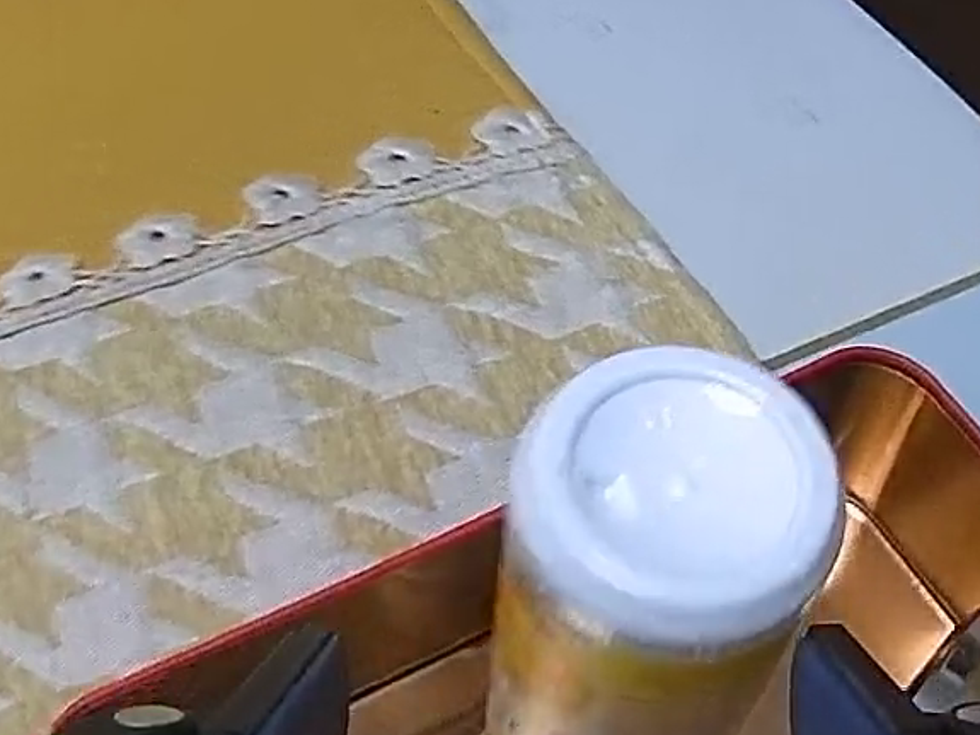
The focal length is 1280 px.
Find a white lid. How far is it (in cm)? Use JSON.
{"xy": [672, 486], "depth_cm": 16.1}
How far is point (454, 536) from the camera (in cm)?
21.8
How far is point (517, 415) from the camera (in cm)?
31.2
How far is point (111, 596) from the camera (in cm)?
27.0
